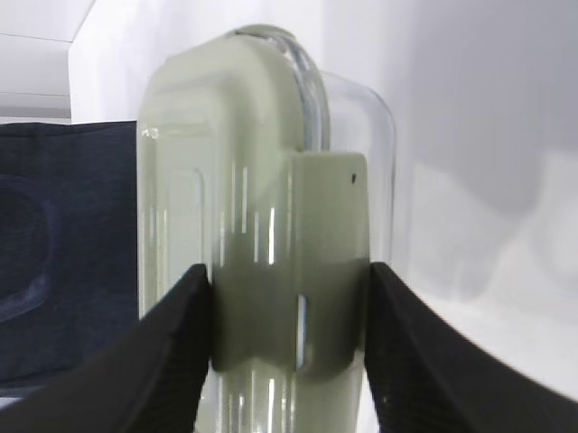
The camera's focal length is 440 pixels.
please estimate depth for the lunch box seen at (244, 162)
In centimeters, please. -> 10.4
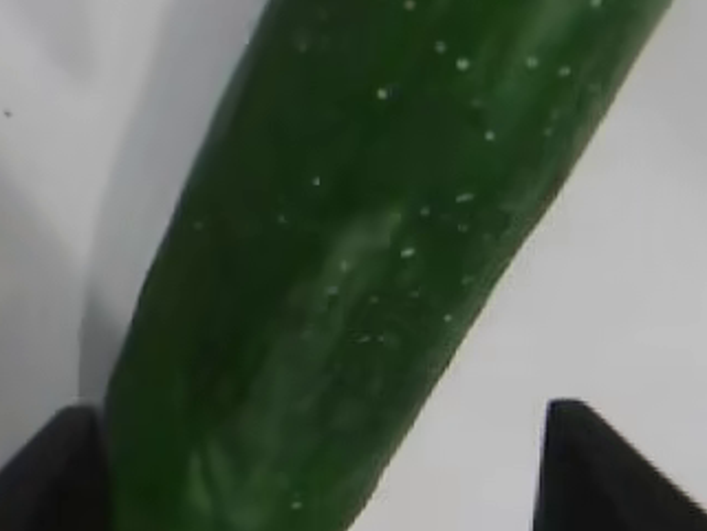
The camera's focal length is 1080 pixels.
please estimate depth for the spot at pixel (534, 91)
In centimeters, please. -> 12.5
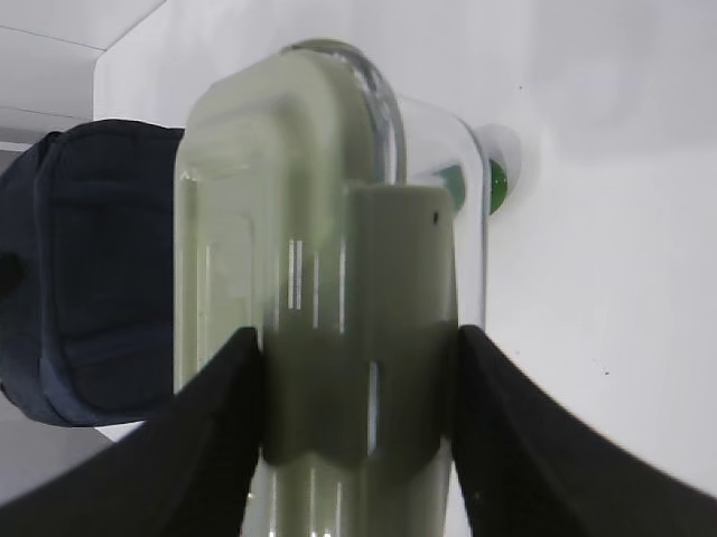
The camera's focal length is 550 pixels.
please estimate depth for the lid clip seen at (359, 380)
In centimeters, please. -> 9.9
